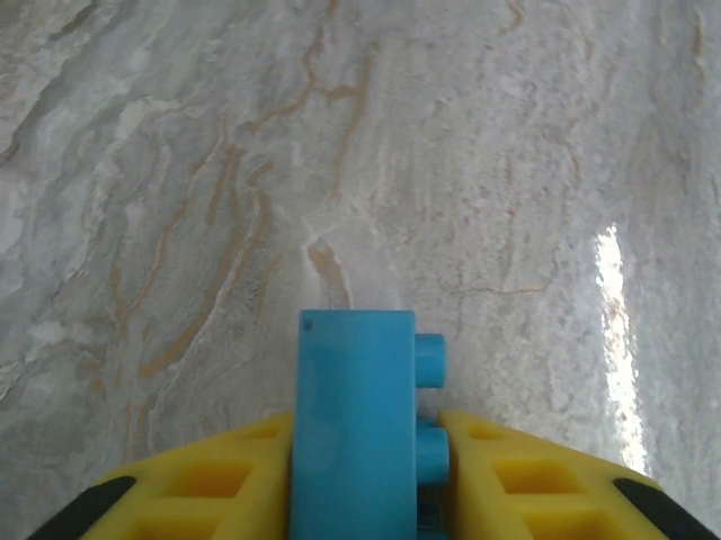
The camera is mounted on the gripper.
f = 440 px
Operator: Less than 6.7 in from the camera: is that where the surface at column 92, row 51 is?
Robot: Yep.
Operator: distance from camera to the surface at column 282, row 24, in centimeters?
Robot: Approximately 12.5 cm.
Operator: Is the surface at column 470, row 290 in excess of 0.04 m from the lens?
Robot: Yep.
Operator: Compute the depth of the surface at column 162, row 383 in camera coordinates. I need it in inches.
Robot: Approximately 4.1 in.
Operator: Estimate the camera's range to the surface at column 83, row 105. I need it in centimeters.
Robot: Approximately 12.3 cm.
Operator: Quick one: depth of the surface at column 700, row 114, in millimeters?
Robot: Approximately 110 mm.
